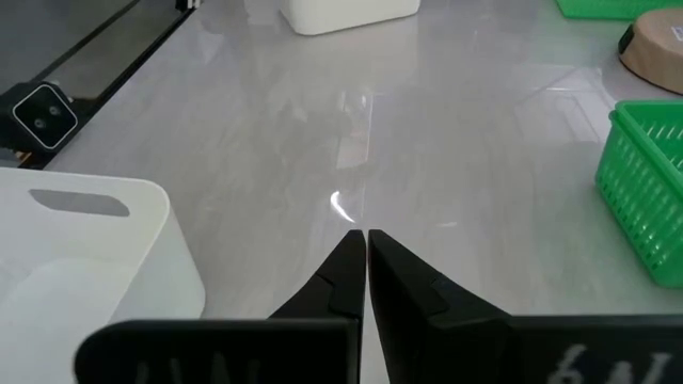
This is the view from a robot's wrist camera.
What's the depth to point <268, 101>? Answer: 13.7 in
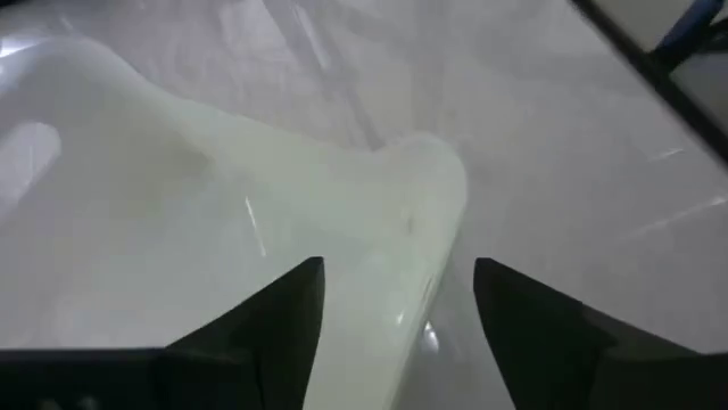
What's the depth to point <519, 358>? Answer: 3.2 in
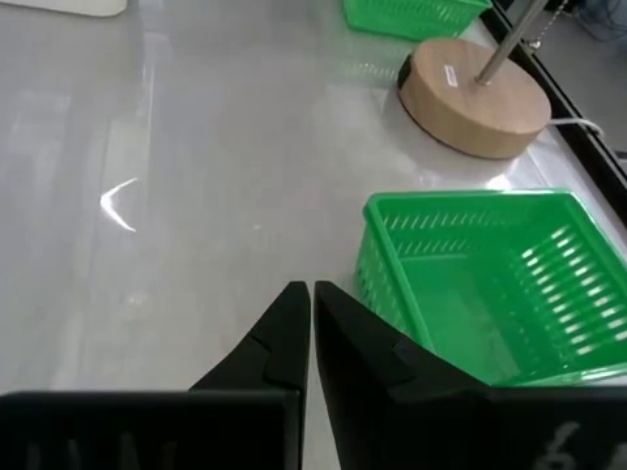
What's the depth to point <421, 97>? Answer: 15.2 in
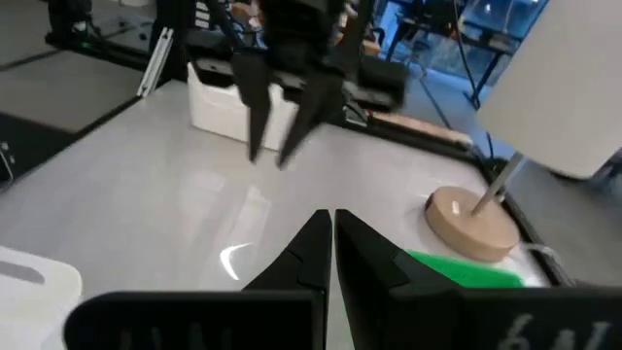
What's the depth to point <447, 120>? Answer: 137.5 in
